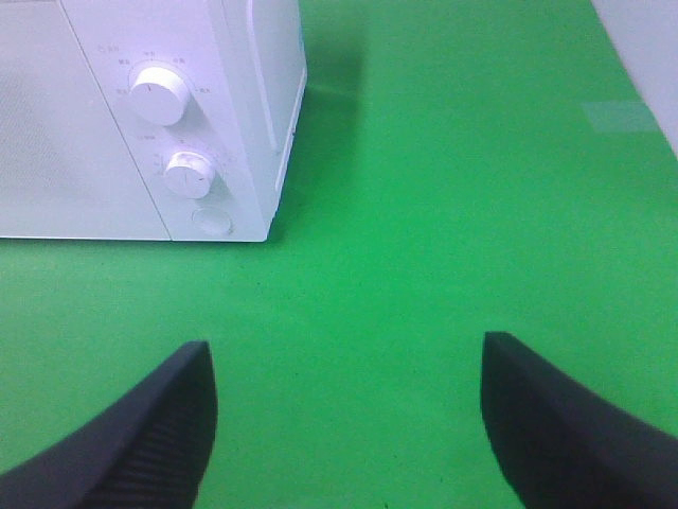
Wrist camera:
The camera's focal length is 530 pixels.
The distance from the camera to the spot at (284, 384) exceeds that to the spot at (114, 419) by 0.328 meters.
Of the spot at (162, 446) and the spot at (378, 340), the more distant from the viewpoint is the spot at (378, 340).
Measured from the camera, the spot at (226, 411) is 0.395 meters away.
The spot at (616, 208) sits 0.526 meters from the camera.
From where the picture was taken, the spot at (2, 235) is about 0.519 meters away.
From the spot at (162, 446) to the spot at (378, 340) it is 0.350 meters.
